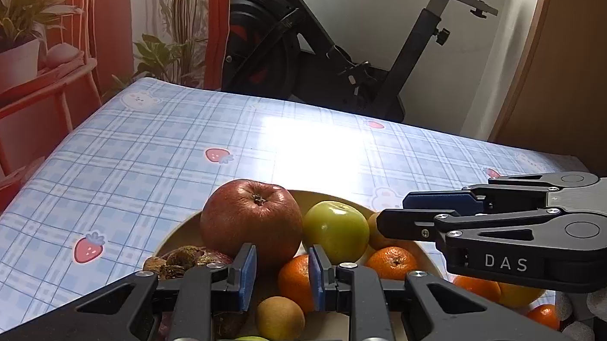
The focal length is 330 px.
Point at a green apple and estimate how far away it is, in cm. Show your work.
Position in the image: (335, 226)
Edge pixels: (306, 213), (365, 248)
Apparent size = sqrt((365 - 306)^2 + (248 - 213)^2) = 69 px
Actual size: about 4.6 cm
Depth = focal length * actual size / apparent size = 330 * 4.6 / 69 = 22.0 cm
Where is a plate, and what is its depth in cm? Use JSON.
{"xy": [321, 325], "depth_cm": 18.6}
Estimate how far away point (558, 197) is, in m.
0.136
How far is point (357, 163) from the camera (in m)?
0.344
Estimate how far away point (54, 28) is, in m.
0.515
